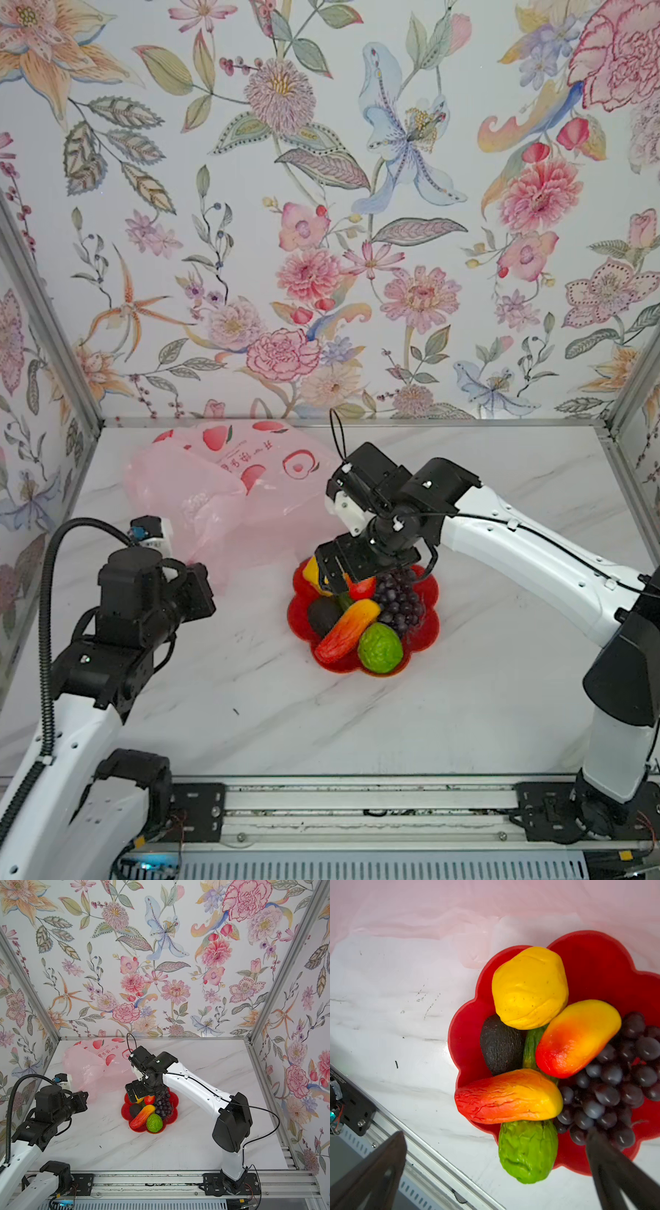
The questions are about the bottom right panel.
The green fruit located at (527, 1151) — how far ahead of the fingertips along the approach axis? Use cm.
5.1 cm

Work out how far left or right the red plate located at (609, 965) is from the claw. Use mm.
right: 116 mm

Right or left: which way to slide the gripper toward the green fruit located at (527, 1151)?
right

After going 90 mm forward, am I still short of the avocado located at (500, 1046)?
yes

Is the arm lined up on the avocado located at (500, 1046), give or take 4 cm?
yes

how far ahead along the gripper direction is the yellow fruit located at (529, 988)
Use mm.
96 mm

